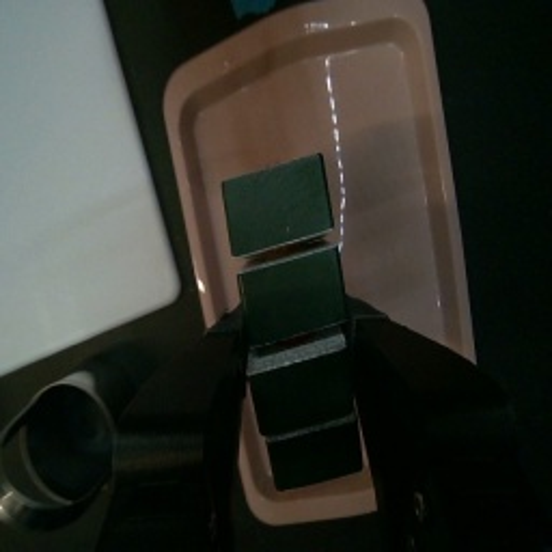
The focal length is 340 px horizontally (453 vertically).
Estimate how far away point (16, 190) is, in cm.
20.5
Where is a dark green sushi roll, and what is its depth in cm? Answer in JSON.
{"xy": [281, 214], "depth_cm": 10.3}
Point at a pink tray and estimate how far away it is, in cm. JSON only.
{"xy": [389, 132], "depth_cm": 19.5}
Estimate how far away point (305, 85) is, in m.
0.19
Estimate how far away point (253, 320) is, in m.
0.11
